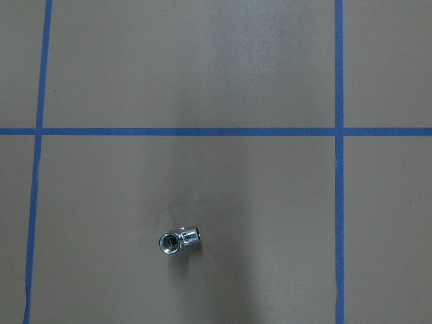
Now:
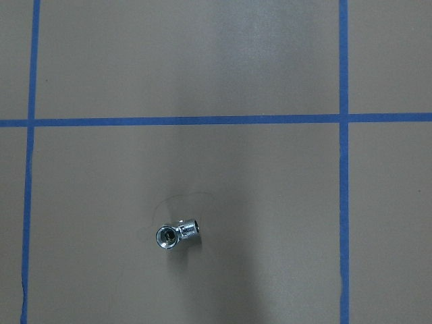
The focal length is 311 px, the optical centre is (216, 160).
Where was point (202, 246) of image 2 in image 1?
[202, 252]
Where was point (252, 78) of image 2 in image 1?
[253, 92]
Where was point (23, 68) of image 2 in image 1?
[33, 79]
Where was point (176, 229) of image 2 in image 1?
[178, 235]
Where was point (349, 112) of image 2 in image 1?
[345, 126]
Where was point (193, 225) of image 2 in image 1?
[195, 232]
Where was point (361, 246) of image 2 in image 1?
[355, 253]
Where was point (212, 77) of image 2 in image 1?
[214, 91]
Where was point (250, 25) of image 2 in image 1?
[250, 43]
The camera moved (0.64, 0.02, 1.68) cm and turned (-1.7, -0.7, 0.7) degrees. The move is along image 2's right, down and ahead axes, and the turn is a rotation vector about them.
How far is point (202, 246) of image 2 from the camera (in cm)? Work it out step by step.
Match in image 1: (202, 252)
Lens distortion: small
With the camera's turn undone = (202, 252) rotated by (1.7, 0.7, -0.7) degrees = (207, 242)
Disparity in x = 207 - 202 = 5 px, too small to triangulate
Depth by eye ≈ 38.4 cm
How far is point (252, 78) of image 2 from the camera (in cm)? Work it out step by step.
Match in image 1: (253, 92)
Lens distortion: small
With the camera's turn undone = (253, 92) rotated by (1.7, 0.7, -0.7) degrees = (256, 82)
Disparity in x = 256 - 252 = 4 px, too small to triangulate
Depth by eye ≈ 38.3 cm
